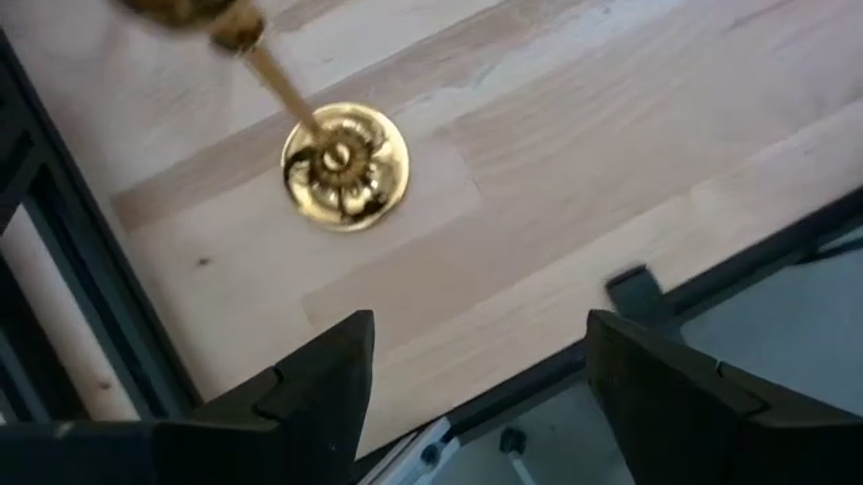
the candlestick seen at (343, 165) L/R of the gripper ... Left
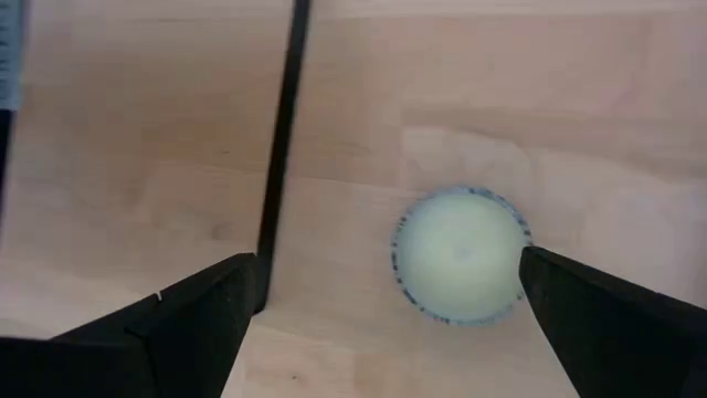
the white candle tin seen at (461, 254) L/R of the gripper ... Right
